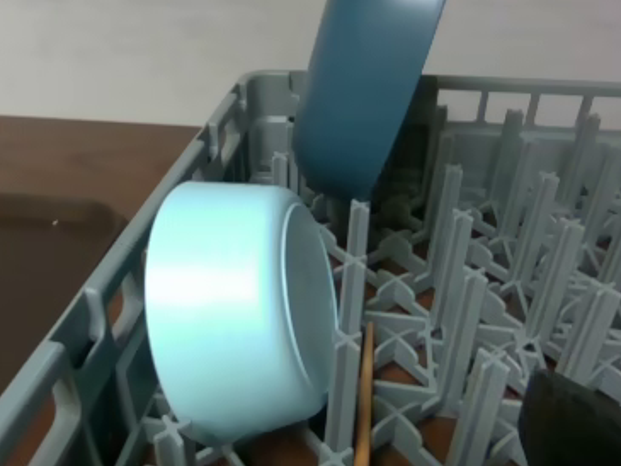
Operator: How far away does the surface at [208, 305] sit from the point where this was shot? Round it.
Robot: It's roughly 0.20 m from the lens.
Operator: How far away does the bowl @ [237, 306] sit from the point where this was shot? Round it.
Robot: It's roughly 0.20 m from the lens.
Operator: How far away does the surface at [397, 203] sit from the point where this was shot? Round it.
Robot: It's roughly 0.47 m from the lens.
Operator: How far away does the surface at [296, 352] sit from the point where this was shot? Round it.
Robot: It's roughly 0.21 m from the lens.
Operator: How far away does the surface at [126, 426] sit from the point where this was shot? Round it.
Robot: It's roughly 0.25 m from the lens.
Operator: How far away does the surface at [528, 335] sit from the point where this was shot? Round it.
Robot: It's roughly 0.33 m from the lens.
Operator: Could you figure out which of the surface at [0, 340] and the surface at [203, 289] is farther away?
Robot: The farther one is the surface at [0, 340].
